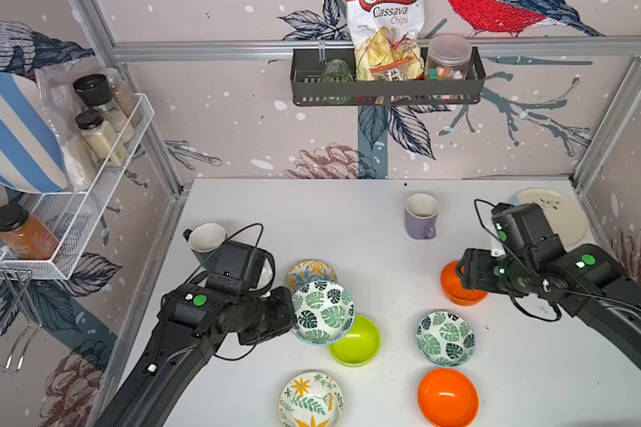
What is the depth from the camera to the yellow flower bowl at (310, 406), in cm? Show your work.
Physical size ≈ 12.1 cm
Opposite edges: (282, 391), (339, 420)
Size in pixels = sqrt((339 - 282)^2 + (420 - 391)^2) = 64 px
Focal length ≈ 430 px
Depth = focal length * physical size / size in pixels = 430 * 12.1 / 64 = 81.3 cm
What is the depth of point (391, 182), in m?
1.267
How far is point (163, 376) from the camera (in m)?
0.457
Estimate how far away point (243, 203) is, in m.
1.196
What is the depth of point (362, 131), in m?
1.176
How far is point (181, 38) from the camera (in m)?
0.932
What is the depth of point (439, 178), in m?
1.266
